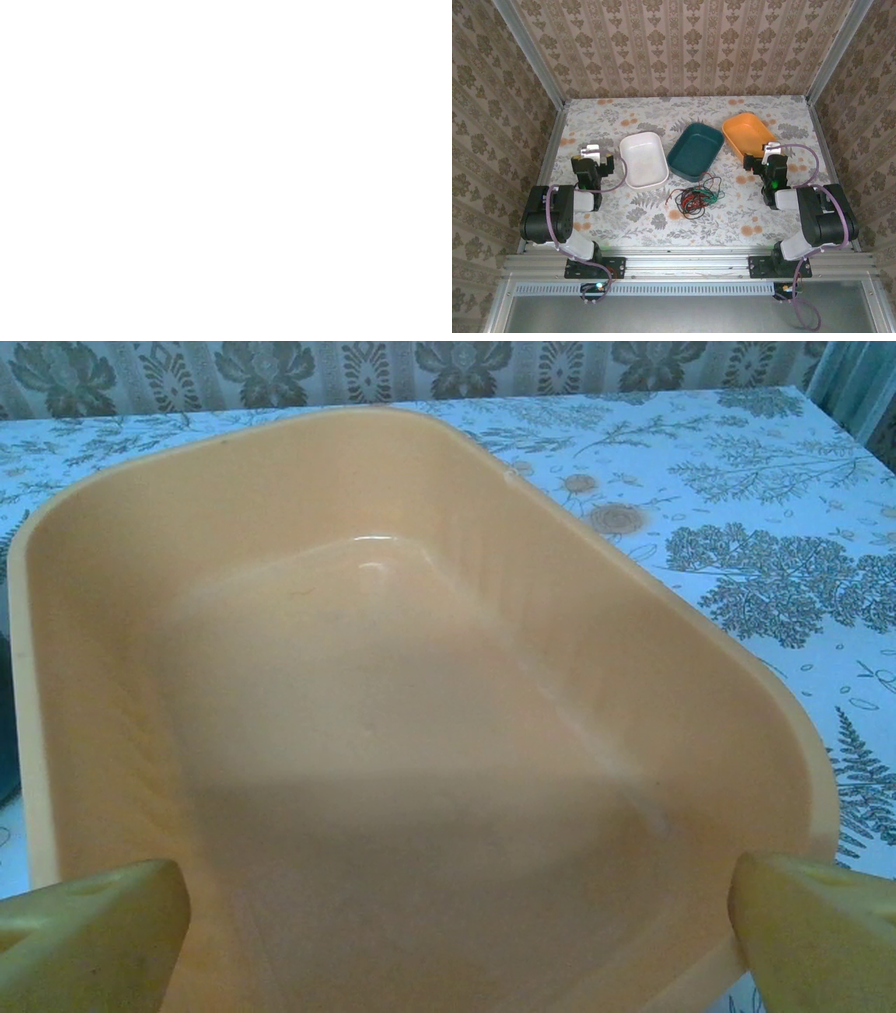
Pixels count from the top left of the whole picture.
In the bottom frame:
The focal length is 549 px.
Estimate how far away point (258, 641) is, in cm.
22.9
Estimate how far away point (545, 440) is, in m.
0.348
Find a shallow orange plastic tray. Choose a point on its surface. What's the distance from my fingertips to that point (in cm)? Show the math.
Where the fingertips would meet: at (459, 885), depth ~ 9.3 cm
Shallow orange plastic tray: at (420, 761), depth ~ 19.2 cm
Forward = object depth - fingertip depth = 19.2 - 9.3 = 9.9 cm
Right of the fingertips ~ -1.2 cm
Down from the fingertips ~ -0.6 cm
Straight-line distance = sqrt(forward**2 + right**2 + down**2) = sqrt(9.9**2 + (-1.2)**2 + (-0.6)**2) = 10.0 cm
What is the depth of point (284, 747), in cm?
19.6
